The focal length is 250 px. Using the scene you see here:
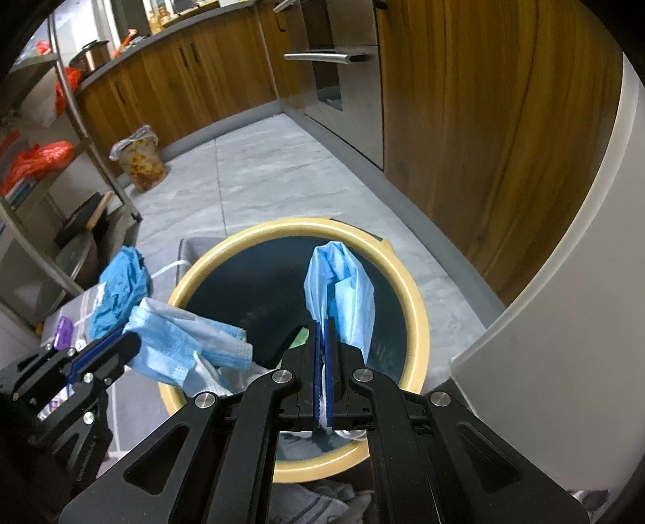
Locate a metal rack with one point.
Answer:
[82, 127]

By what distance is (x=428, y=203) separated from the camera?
0.45m

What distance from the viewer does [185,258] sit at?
1.050 feet

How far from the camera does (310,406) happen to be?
0.225ft

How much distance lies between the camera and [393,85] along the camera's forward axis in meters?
0.36

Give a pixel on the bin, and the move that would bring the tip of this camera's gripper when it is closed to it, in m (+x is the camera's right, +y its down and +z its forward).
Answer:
(415,306), offset (0.075, -0.003, 0.065)

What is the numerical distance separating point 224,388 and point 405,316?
0.499 feet

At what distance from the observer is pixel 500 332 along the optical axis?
9.00 inches

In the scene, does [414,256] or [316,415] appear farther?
[414,256]

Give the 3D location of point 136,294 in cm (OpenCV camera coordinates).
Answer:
(-25.0, 3.7, 26.0)

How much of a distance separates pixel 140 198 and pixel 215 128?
58.8 centimetres

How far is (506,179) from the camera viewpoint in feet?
0.81

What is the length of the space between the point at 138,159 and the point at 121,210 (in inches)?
13.43

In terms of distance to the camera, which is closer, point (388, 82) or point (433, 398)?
point (433, 398)

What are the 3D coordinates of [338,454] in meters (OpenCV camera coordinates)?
(0.010, 0.131, 0.136)

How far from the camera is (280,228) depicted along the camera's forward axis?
0.27m

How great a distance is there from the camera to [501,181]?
10.17 inches

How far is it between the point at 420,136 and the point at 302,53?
0.57 meters

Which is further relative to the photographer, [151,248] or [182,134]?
[182,134]
